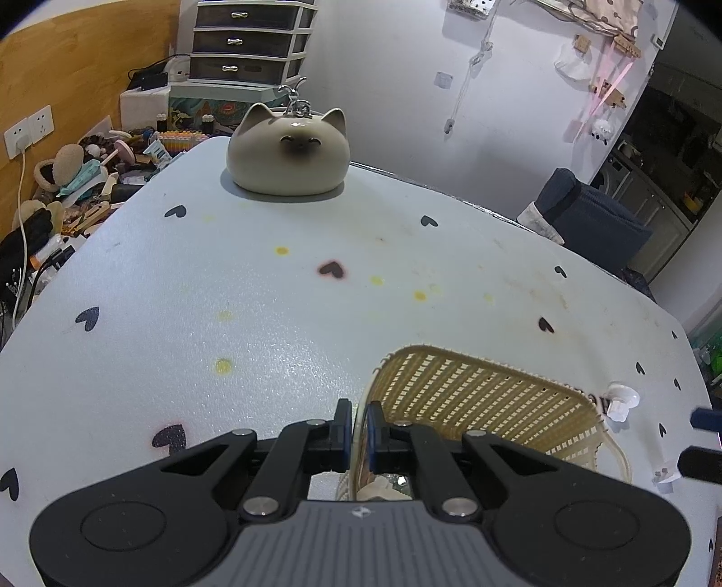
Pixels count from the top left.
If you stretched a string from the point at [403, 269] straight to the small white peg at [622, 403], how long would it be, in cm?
34.0 centimetres.
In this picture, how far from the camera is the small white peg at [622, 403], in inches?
13.0 inches.
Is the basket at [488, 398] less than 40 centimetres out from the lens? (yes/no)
Yes.
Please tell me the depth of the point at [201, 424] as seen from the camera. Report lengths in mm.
238 millimetres.
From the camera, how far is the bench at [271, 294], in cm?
33.4 centimetres.
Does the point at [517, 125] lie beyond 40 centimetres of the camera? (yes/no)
Yes.
